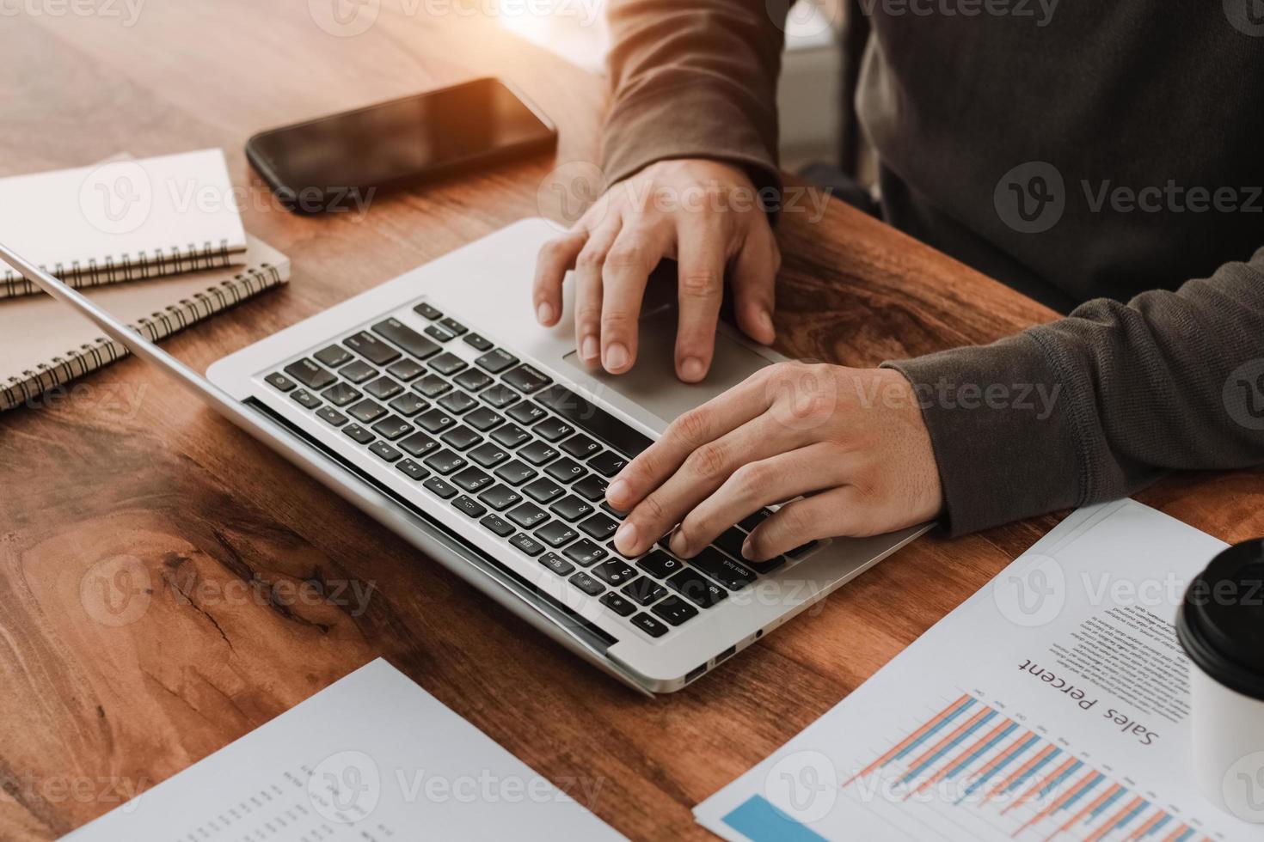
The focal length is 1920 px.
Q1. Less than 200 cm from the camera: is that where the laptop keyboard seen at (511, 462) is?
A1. yes

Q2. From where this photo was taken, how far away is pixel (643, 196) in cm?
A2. Its depth is about 109.2 cm.

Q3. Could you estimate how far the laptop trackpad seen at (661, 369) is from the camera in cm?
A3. I'd say 102.5 cm.

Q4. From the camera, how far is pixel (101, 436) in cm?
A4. About 98.6 cm.

